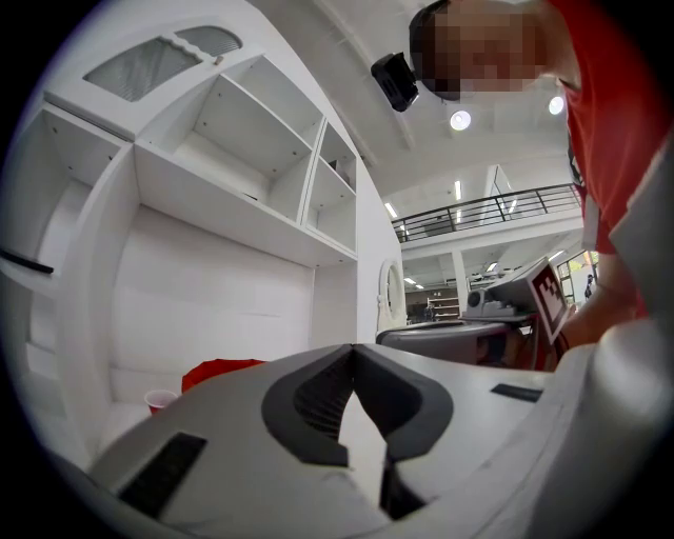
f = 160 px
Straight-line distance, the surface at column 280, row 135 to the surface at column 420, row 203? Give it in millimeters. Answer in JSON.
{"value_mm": 4214}

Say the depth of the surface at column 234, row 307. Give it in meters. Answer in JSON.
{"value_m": 0.426}

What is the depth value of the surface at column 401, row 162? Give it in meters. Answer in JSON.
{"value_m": 3.004}

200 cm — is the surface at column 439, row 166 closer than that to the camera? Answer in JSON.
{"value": false}

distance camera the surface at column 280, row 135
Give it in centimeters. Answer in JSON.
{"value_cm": 39.0}

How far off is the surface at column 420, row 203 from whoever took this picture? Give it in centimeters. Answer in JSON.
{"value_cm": 372.7}

